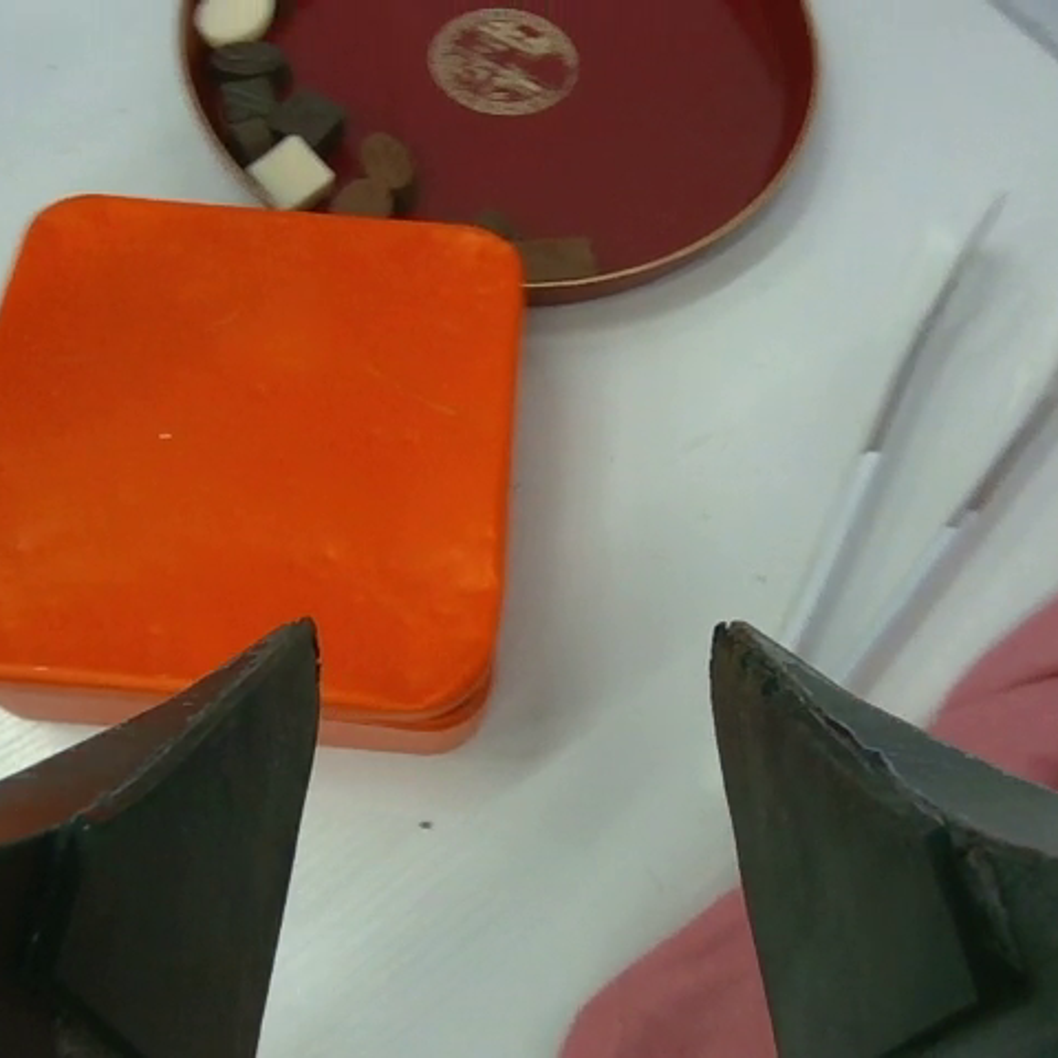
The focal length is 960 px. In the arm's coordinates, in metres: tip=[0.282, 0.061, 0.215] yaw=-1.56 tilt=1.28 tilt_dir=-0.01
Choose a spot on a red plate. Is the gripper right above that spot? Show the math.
Red plate: pixel (594, 115)
Spot straight below the gripper: (465, 798)
Gap right in the image ≈ 0.053 m
Gap up in the image ≈ 0.316 m
Image right, in the arm's axes = (cos(yaw), sin(yaw)) = (cos(-1.56), sin(-1.56)) = (0.011, -1.000)
Image up, in the arm's axes = (-sin(yaw), cos(yaw)) = (1.000, 0.011)
Move = gap right × image right + gap up × image up = 0.053 × (0.011, -1.000) + 0.316 × (1.000, 0.011) = (0.317, -0.050) m
Target = tip + move = (0.282, 0.061) + (0.317, -0.050) = (0.599, 0.011) m
Length of the move = √(0.317² + (-0.050)²) = 0.321 m
Lined up (within 0.02 m)? 0.321 ≥ 0.02, so no
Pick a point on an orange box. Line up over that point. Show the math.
Orange box: pixel (232, 461)
Spot straight below the gripper: (465, 798)
Gap right in the image ≈ -0.082 m
Gap up in the image ≈ 0.099 m
Image right, in the arm's axes = (cos(yaw), sin(yaw)) = (cos(-1.56), sin(-1.56)) = (0.011, -1.000)
Image up, in the arm's axes = (-sin(yaw), cos(yaw)) = (1.000, 0.011)
Move = gap right × image right + gap up × image up = -0.082 × (0.011, -1.000) + 0.099 × (1.000, 0.011) = (0.098, 0.083) m
Target = tip + move = (0.282, 0.061) + (0.098, 0.083) = (0.380, 0.144) m
Length of the move = √(0.098² + 0.083²) = 0.128 m
Lined up before the move (within 0.02 m)? 0.128 ≥ 0.02, so no
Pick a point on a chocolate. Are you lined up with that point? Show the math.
Chocolate: pixel (309, 120)
Spot straight below the gripper: (465, 798)
Gap right in the image ≈ -0.077 m
Gap up in the image ≈ 0.288 m
Image right, in the arm's axes = (cos(yaw), sin(yaw)) = (cos(-1.56), sin(-1.56)) = (0.011, -1.000)
Image up, in the arm's axes = (-sin(yaw), cos(yaw)) = (1.000, 0.011)
Move = gap right × image right + gap up × image up = -0.077 × (0.011, -1.000) + 0.288 × (1.000, 0.011) = (0.287, 0.080) m
Target = tip + move = (0.282, 0.061) + (0.287, 0.080) = (0.569, 0.141) m
Length of the move = √(0.287² + 0.080²) = 0.298 m
Lined up (within 0.02 m)? 0.298 ≥ 0.02, so no
